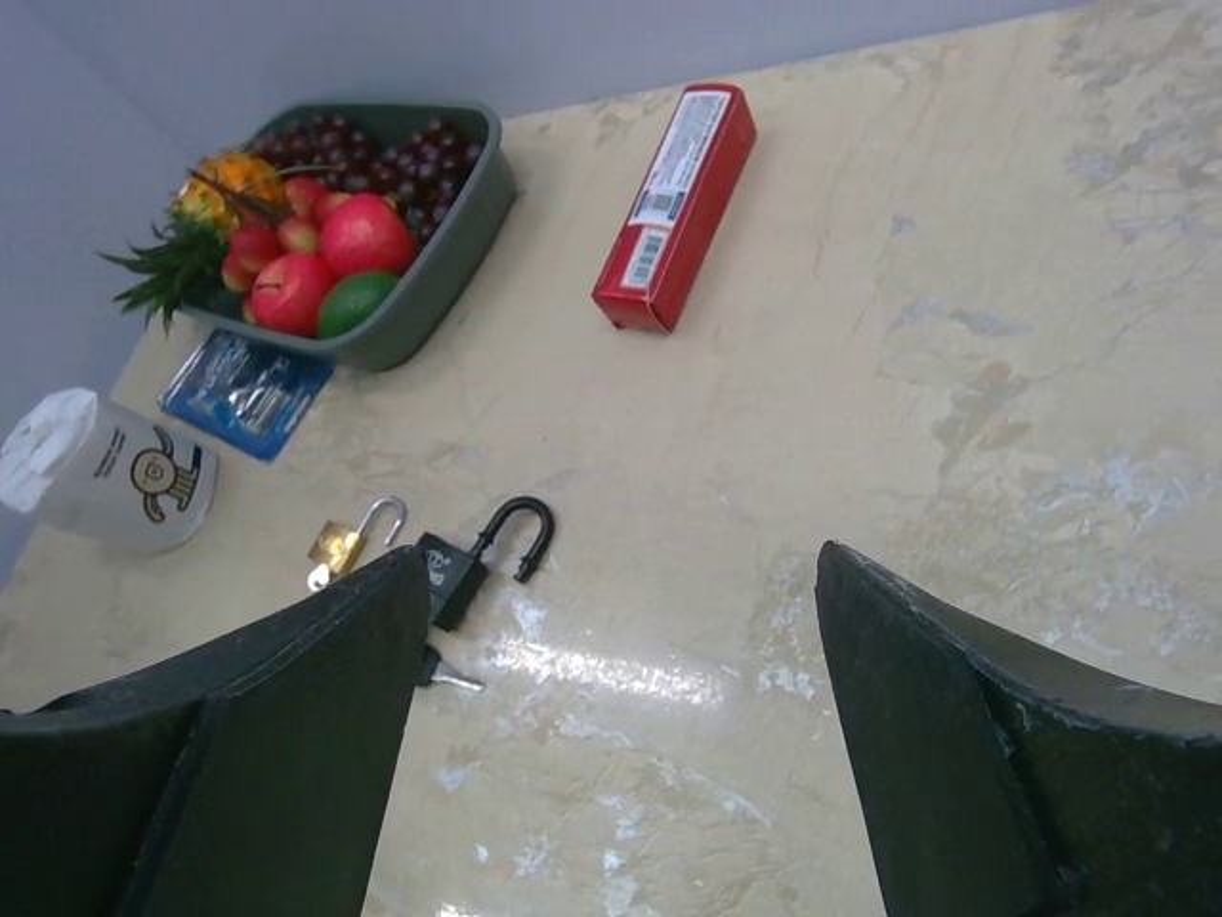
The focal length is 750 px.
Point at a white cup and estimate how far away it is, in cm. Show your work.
Location: (100, 472)
Opposite edges: (80, 534), (133, 413)
Span in pixels = sqrt((133 - 80)**2 + (534 - 413)**2) = 132 px
True span ~ 10.0 cm
Distance = focal length * true span / span in pixels = 750 * 10.0 / 132 = 56.8 cm
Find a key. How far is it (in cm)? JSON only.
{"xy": [440, 669], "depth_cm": 46.7}
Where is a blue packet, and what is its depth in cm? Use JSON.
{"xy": [239, 390], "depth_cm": 66.2}
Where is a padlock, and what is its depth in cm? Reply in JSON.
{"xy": [455, 572], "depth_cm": 46.6}
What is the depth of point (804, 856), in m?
0.35
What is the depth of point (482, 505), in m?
0.51
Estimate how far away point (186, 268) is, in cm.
66.3
